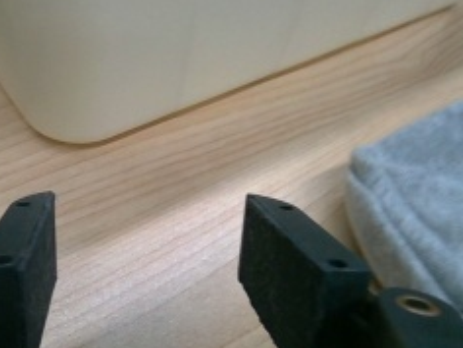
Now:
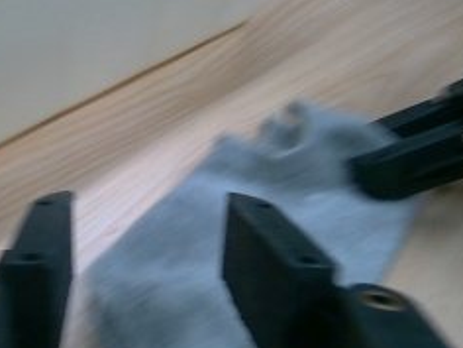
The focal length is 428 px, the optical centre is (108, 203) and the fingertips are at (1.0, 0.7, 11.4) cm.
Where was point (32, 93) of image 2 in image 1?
[258, 47]
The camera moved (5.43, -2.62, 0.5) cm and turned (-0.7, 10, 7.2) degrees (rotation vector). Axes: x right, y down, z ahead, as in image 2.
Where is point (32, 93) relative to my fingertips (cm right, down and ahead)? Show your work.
Match in image 1: (258, 47)
Lens distortion: small
Corrected for the turn = (258, 47) rotated by (0.7, -10, -7.2) degrees = (159, 35)
Disparity in x = 159 - 32 = 127 px
Pixels from centre = 159 - 108 = 51 px
Depth = (focal length × move right - pixels from centre × move ahead) / disparity = (428 × 5.43 - 51 × 0.5) / 127 = (2324.04 - 25.5) / 127 = 2298.54 / 127 = 18.1 cm
Right of the camera = (x - centre x) × depth / focal length = (32 - 108) × 18.1 / 428 = -3.2 cm
Down from the camera = (y - centre y) × depth / focal length = (93 - 203) × 18.1 / 428 = -4.7 cm
From the fingertips = (right, down, depth) - fingertips = (-3.2, -4.7, 18.1) - (1.0, 0.7, 11.4) = (-4.2, -5.4, 6.7) cm
Would closing now pinch that exact spot? no
